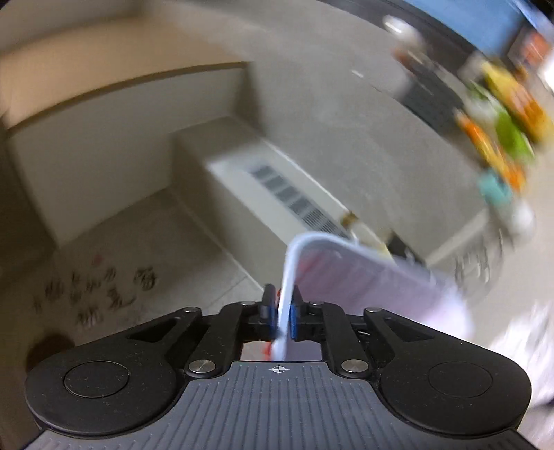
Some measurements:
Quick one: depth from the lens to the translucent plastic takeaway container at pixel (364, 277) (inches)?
7.3 in from the camera.

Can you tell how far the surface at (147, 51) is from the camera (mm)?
Depth: 496 mm.

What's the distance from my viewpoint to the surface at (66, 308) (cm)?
Maybe 43.0 cm.

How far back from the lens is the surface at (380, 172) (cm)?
52.2 cm from the camera.

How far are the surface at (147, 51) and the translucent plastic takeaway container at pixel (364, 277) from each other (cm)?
Roughly 71.5 cm.

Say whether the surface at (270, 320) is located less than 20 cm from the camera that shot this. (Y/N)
Y

